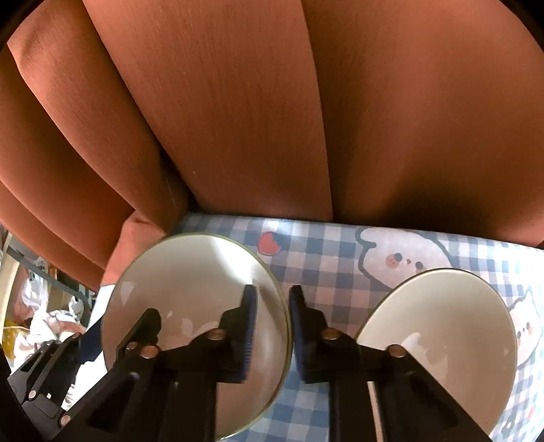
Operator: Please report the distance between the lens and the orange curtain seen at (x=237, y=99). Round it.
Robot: around 10 cm
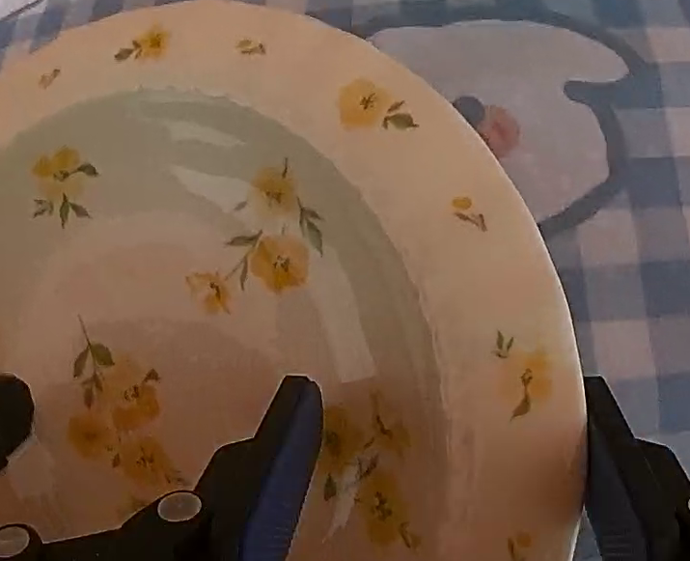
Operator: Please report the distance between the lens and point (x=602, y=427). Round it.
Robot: around 9 cm
